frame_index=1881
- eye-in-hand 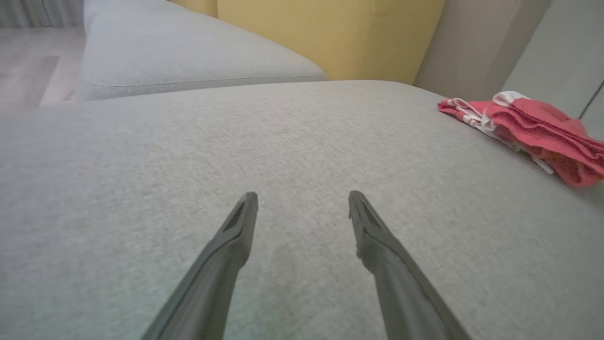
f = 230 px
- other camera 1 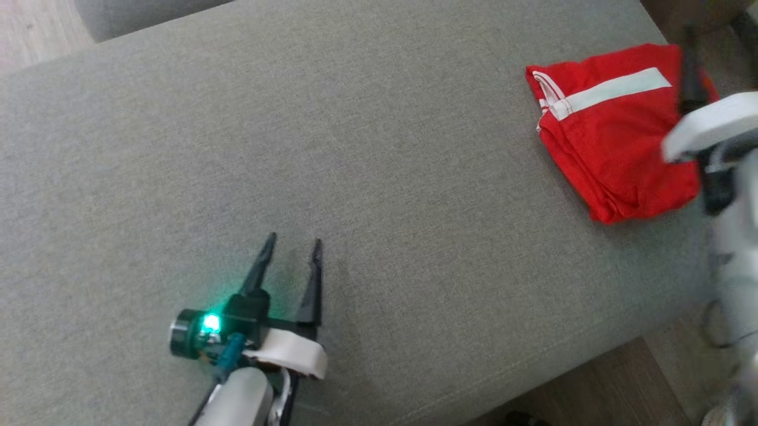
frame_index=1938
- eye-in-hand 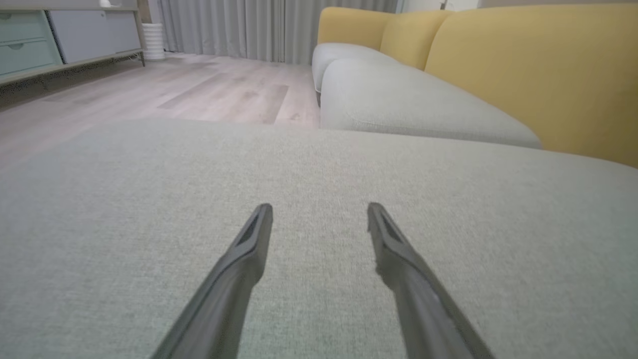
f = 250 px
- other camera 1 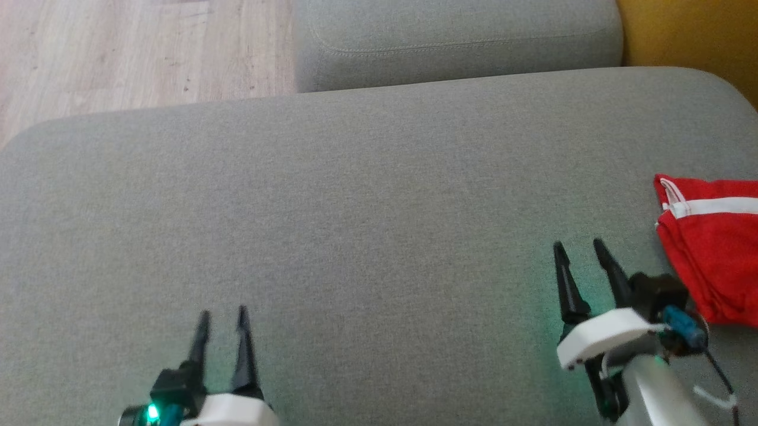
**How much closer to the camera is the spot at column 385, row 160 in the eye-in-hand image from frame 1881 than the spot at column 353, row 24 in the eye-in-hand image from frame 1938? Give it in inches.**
91.1 inches

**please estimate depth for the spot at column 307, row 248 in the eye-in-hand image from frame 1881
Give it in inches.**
4.7 inches

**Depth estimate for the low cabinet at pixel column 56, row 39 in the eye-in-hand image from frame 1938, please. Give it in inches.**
59.5 inches

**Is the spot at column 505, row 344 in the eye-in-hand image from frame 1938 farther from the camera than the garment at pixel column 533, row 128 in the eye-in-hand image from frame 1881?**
No

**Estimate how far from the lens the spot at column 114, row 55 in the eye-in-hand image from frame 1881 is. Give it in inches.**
17.4 inches

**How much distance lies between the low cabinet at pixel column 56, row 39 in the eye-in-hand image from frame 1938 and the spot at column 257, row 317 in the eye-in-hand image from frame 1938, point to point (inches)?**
93.1 inches

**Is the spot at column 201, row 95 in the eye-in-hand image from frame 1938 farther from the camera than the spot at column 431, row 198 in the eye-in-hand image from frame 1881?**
Yes

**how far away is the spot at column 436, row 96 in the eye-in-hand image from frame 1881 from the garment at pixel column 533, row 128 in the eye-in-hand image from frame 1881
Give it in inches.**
8.5 inches

